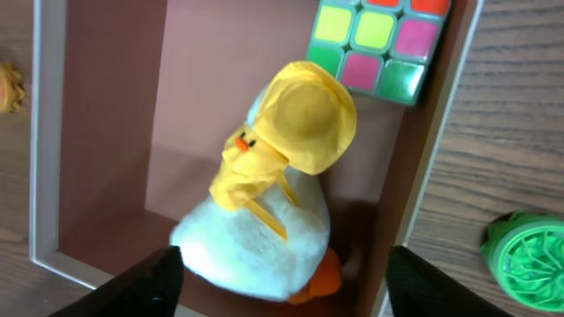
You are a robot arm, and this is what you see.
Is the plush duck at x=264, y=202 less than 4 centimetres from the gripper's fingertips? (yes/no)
no
